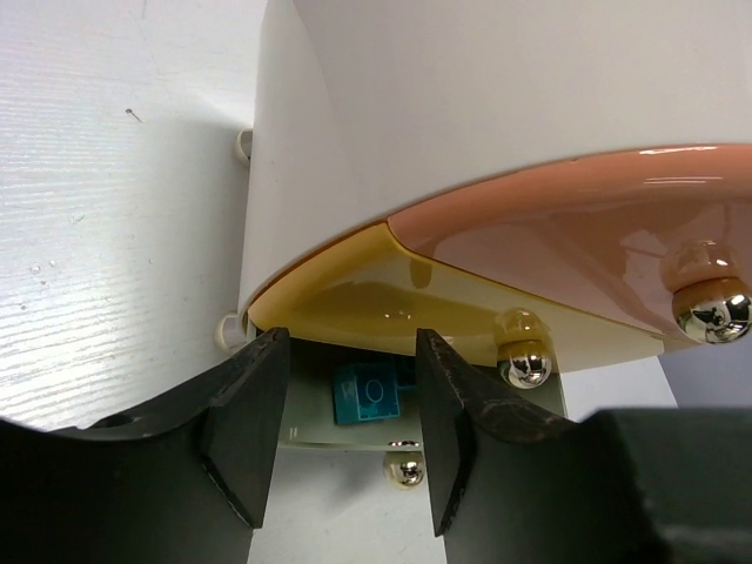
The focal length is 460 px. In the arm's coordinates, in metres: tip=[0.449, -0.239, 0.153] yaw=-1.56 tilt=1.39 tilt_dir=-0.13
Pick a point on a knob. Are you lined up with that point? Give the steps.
Knob: at (711, 308)
Going straight down, the gripper lands at: (202, 405)
Gap right in the image ≈ 0.082 m
Gap up in the image ≈ 0.006 m
Image right, in the arm's axes = (cos(yaw), sin(yaw)) = (cos(-1.56), sin(-1.56)) = (0.011, -1.000)
Image up, in the arm's axes = (-sin(yaw), cos(yaw)) = (1.000, 0.011)
Move = gap right × image right + gap up × image up = 0.082 × (0.011, -1.000) + 0.006 × (1.000, 0.011) = (0.007, -0.082) m
New position = tip + move = (0.449, -0.239) + (0.007, -0.082) = (0.456, -0.321) m
Length of the move = √(0.007² + (-0.082)²) = 0.082 m
Lined up (within 0.02 m)? 0.082 ≥ 0.02, so no
